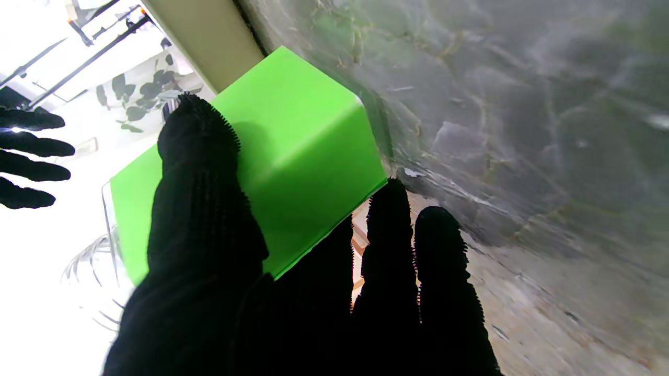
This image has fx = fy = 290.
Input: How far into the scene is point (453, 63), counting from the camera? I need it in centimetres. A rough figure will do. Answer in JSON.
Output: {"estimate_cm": 6}
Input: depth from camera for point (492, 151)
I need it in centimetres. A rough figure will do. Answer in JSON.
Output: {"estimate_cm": 7}
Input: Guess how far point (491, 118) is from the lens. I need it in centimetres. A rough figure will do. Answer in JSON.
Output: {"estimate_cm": 6}
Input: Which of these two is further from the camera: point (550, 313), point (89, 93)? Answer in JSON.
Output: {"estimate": "point (89, 93)"}
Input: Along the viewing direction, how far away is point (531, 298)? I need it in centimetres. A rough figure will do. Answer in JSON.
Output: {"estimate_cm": 11}
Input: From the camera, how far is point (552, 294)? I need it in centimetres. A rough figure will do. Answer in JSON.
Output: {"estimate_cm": 9}
